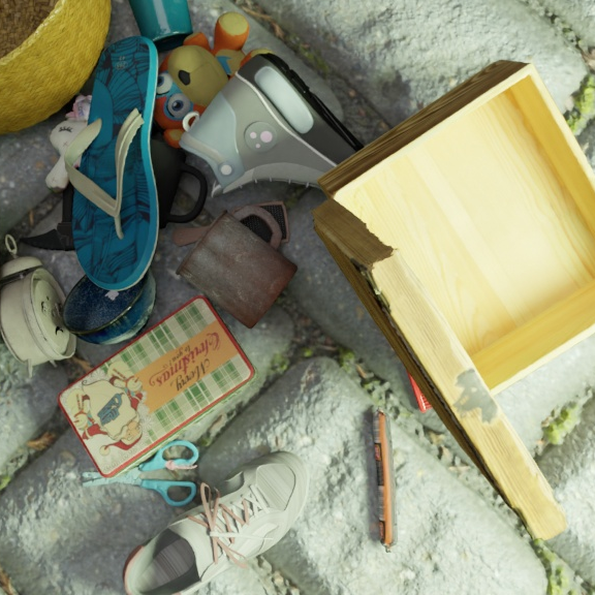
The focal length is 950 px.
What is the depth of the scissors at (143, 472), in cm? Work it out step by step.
Edge pixels: (80, 474), (193, 501)
Physical size across the line of sight ≈ 12.9 cm
Size in pixels = √((193 - 80)² + (501 - 474)²) = 116 px
Depth = focal length · physical size / size in pixels = 950 · 12.9 / 116 = 105.6 cm
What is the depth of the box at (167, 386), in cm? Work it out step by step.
Edge pixels: (80, 441), (231, 333)
Physical size across the line of sight ≈ 20.5 cm
Size in pixels = √((231 - 80)² + (441 - 333)²) = 186 px
Depth = focal length · physical size / size in pixels = 950 · 20.5 / 186 = 104.7 cm
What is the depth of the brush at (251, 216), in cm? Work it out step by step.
Edge pixels: (173, 225), (289, 225)
Physical size across the line of sight ≈ 13.3 cm
Size in pixels = 289 - 173 = 116 px
Depth = focal length · physical size / size in pixels = 950 · 13.3 / 116 = 108.9 cm
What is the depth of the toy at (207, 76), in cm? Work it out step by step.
Edge pixels: (247, 20), (154, 120)
Physical size across the line of sight ≈ 15.6 cm
Size in pixels = √((247 - 154)² + (120 - 20)²) = 137 px
Depth = focal length · physical size / size in pixels = 950 · 15.6 / 137 = 108.2 cm
